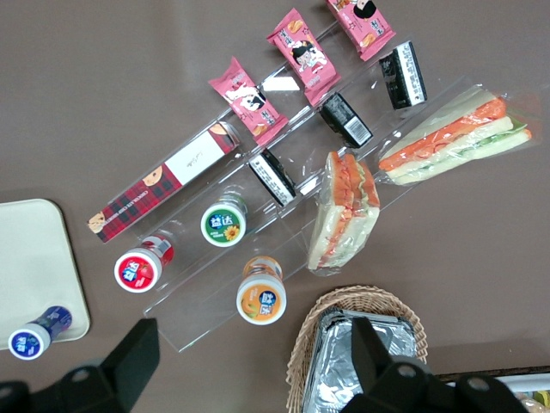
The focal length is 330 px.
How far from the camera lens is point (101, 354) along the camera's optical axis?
2.045 feet

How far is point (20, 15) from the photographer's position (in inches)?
20.21

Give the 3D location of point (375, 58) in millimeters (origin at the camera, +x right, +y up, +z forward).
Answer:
(154, 237, 528)

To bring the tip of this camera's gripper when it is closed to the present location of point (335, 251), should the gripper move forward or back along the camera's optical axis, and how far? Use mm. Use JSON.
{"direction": "forward", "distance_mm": 232}

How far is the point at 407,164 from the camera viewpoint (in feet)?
1.273

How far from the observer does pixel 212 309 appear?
0.609m

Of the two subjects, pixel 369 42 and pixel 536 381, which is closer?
pixel 369 42

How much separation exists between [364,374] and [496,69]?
23.79 inches

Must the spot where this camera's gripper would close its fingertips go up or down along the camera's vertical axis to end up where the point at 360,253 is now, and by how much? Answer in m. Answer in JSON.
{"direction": "down", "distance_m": 0.030}

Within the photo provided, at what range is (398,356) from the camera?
0.109m

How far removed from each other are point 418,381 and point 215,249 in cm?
51.9

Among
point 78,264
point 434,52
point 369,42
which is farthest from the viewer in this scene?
point 78,264

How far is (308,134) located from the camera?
55.1cm

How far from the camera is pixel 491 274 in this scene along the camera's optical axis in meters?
0.604

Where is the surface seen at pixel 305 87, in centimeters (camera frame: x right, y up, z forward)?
(3.9, 17.5, 48.3)

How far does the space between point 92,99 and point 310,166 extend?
376 millimetres

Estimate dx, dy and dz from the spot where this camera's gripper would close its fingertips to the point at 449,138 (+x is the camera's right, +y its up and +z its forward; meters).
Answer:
(0.188, 0.125, 0.189)

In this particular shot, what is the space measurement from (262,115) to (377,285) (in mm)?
365

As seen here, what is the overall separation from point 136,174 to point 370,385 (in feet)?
1.780

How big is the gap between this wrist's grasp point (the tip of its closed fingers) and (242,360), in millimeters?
536

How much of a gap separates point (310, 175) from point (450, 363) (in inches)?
18.14

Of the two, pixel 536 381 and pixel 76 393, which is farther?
pixel 536 381

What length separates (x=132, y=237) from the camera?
1.894 ft

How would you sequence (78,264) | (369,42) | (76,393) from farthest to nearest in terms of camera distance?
1. (78,264)
2. (369,42)
3. (76,393)

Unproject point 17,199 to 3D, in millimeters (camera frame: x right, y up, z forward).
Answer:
(-452, 13, 567)

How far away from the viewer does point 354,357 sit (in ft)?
0.436

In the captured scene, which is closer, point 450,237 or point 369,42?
point 369,42
